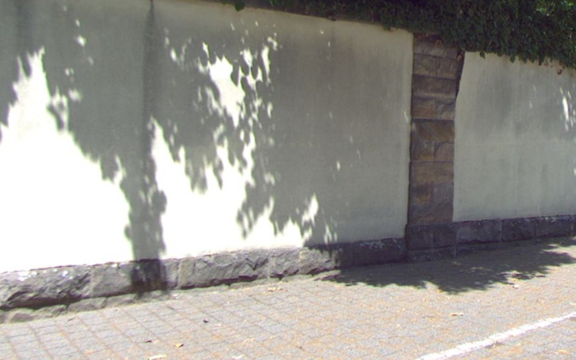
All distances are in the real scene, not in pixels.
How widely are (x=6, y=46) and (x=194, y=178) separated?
1.67 m

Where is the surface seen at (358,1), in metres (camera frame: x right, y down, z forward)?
(0.68, -1.65, 6.39)

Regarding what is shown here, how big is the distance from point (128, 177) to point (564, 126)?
5.29 m

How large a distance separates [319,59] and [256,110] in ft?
2.56

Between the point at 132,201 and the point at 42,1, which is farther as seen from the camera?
the point at 132,201

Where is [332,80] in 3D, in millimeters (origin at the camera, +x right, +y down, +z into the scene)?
(423, -891, 6317)

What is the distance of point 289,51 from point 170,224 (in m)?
1.77

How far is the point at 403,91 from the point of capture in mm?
6737

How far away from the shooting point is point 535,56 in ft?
25.0

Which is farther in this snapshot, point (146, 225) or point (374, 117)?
point (374, 117)

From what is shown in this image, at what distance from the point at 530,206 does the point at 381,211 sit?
2.21m

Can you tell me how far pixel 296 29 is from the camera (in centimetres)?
612

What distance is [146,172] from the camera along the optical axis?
5471 mm

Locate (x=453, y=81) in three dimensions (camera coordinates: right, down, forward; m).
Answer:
(1.74, -0.99, 6.99)

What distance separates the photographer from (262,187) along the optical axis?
6.03 m

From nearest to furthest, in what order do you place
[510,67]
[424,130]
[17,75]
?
1. [17,75]
2. [424,130]
3. [510,67]

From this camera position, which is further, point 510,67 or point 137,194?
point 510,67

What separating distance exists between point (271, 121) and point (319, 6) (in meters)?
1.11

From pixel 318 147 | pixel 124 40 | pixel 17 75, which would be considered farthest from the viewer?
pixel 318 147

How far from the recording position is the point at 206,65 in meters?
5.69

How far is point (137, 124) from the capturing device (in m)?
5.42

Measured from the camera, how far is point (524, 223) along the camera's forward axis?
754 cm

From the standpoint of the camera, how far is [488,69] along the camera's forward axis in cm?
725
